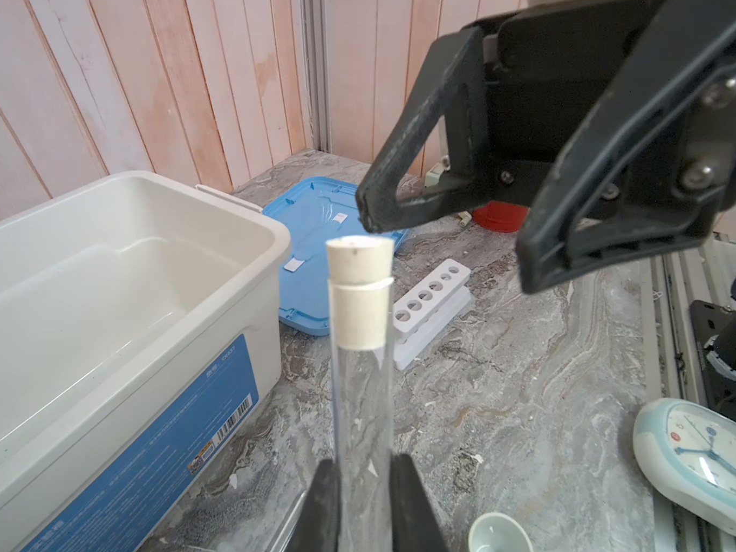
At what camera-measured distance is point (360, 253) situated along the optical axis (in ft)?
0.25

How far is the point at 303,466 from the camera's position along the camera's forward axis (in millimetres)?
338

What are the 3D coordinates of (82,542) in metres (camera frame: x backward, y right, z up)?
(-0.225, -0.178, -0.155)

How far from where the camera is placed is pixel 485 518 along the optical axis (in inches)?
10.94

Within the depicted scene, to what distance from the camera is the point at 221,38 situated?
0.60 metres

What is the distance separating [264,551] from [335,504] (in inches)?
10.81

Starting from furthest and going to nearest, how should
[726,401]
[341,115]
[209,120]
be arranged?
1. [341,115]
2. [209,120]
3. [726,401]

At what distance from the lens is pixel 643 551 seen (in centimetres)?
29.7

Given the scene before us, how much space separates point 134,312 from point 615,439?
1.751ft

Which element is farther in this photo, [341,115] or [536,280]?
[341,115]

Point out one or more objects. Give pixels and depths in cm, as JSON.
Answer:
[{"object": "white-capped tube", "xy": [361, 384], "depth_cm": 8.3}, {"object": "rack", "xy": [429, 300], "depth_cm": 42.5}]

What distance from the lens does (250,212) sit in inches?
12.75

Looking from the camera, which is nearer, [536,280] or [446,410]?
[536,280]

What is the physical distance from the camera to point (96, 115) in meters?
0.48

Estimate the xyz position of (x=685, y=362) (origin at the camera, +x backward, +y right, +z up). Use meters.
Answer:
(-0.430, 0.371, -0.094)

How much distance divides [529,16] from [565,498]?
353 millimetres

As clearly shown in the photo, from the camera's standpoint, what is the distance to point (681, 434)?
0.34 metres

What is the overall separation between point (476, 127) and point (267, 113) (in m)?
0.69
